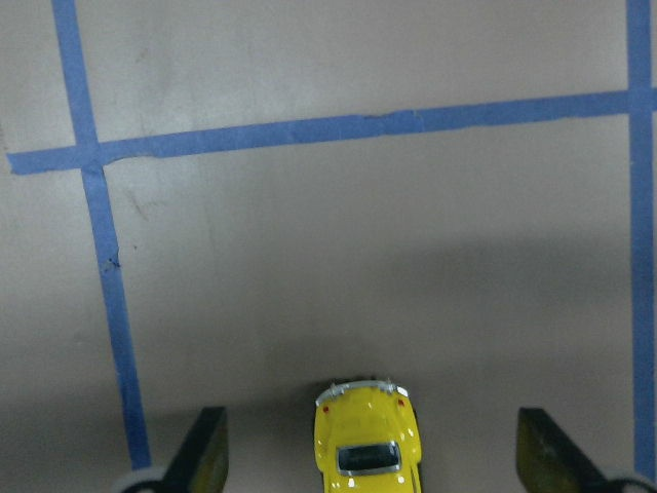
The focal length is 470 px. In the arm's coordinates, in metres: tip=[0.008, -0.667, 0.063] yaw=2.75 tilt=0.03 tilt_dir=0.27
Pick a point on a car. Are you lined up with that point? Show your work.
Car: pixel (368, 447)
Where the gripper would land: (361, 352)
Gap right in the picture ≈ 0.002 m
Gap up in the picture ≈ -0.027 m
Picture right, in the arm's axes = (cos(yaw), sin(yaw)) = (cos(2.75), sin(2.75)) = (-0.924, 0.382)
Picture up, in the arm's axes = (-sin(yaw), cos(yaw)) = (-0.382, -0.924)
Move = gap right × picture right + gap up × picture up = 0.002 × (-0.924, 0.382) + (-0.027) × (-0.382, -0.924) = (0.008, 0.026) m
Goal = tip + move = (0.008, -0.667) + (0.008, 0.026) = (0.016, -0.641) m
Length of the move = √(0.008² + 0.026²) = 0.027 m
Lined up (within 0.02 m)? 0.027 ≥ 0.02, so no
